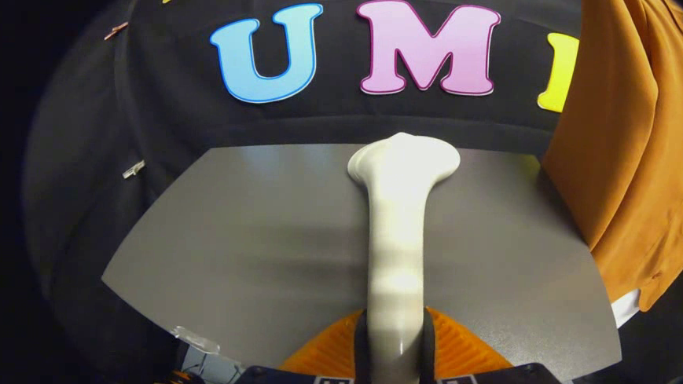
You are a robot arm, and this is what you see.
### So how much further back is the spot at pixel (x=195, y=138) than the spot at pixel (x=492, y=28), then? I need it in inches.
12.9 inches

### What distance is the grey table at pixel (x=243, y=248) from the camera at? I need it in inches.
9.0 inches

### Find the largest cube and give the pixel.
not visible

